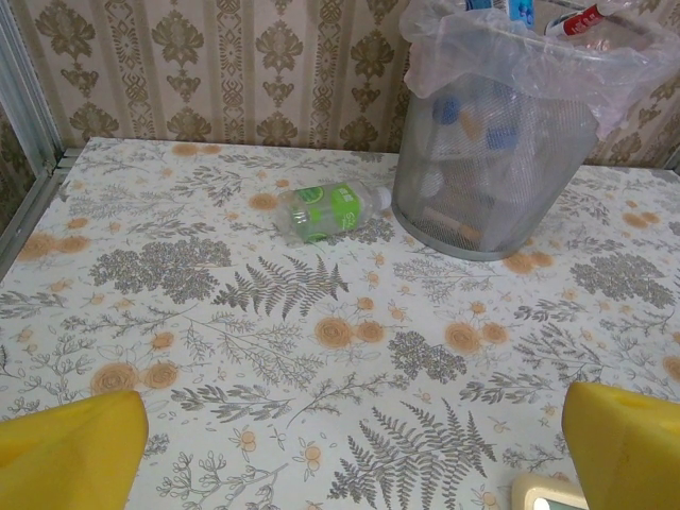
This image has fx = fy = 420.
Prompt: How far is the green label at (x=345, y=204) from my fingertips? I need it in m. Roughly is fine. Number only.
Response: 0.45

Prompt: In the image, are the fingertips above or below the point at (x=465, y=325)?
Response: below

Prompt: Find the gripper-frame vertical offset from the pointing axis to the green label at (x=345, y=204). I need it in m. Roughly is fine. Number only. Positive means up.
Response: -0.10

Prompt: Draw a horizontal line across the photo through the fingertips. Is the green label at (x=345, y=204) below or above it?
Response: above

